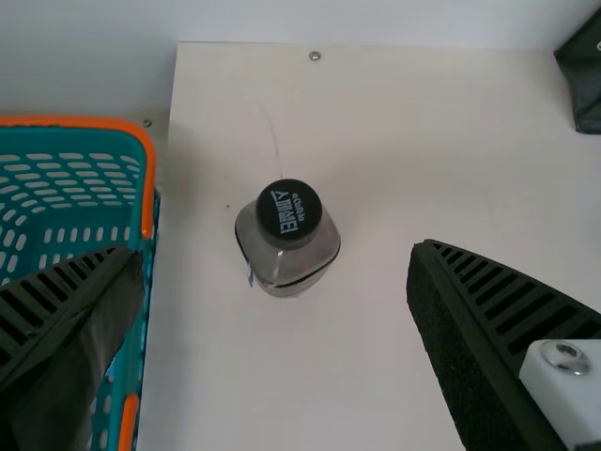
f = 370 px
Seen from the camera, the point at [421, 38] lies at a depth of 45.5cm.
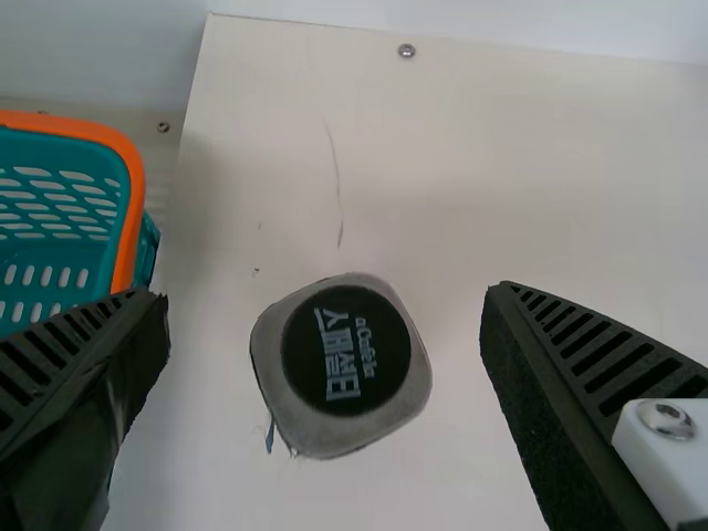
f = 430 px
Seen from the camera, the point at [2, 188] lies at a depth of 33.8cm.
